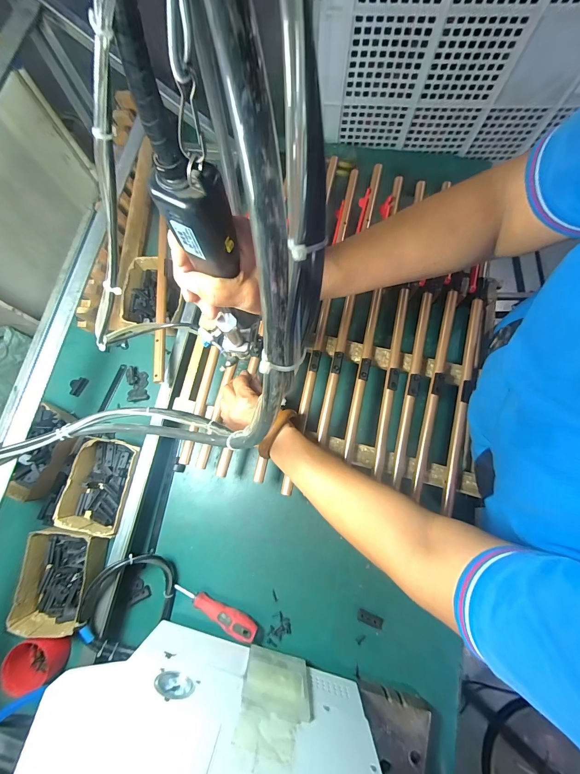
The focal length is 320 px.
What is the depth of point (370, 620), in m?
0.482
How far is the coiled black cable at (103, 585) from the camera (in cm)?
46.3
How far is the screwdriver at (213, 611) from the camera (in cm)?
47.9
